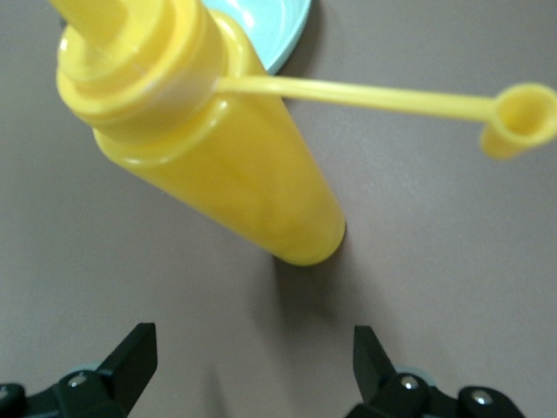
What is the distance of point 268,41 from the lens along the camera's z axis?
0.839 ft

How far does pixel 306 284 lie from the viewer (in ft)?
0.64

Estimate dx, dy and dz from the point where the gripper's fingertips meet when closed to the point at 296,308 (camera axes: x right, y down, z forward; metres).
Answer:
(0.020, -0.004, 0.027)

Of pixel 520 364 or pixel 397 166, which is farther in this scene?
pixel 397 166

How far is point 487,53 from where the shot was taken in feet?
0.66

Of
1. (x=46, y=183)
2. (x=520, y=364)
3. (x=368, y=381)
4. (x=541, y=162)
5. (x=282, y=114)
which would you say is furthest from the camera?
(x=46, y=183)

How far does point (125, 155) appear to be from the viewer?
0.256 ft

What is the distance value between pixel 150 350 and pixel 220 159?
0.337 feet

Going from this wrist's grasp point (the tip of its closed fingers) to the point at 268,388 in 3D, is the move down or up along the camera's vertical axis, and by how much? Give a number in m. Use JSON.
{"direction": "down", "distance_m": 0.038}

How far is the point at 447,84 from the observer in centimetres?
20.4

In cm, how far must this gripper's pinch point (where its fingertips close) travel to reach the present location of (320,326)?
3.8

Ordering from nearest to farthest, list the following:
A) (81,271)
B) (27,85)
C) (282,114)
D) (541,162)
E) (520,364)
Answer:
(282,114) → (520,364) → (541,162) → (81,271) → (27,85)

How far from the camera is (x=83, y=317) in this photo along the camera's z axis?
24.0cm

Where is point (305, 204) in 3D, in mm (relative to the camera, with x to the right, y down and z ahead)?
(10, -2, 128)

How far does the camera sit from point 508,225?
0.17 m

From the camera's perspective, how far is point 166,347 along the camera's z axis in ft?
0.69

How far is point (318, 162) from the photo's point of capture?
21.6cm

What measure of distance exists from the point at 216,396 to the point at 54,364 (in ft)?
0.43

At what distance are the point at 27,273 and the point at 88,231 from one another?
66 mm

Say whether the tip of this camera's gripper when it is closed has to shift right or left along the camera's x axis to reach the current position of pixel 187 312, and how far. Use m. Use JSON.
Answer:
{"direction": "left", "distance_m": 0.049}

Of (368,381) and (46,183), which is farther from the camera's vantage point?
(46,183)

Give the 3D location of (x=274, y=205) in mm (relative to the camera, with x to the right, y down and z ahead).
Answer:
(-2, -2, 112)

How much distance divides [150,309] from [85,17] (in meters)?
0.20

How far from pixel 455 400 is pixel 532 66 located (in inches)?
7.41

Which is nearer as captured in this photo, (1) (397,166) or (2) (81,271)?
(1) (397,166)

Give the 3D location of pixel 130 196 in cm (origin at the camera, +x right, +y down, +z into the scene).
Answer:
(-11.7, -1.1, 26.1)

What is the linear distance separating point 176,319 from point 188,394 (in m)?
0.04
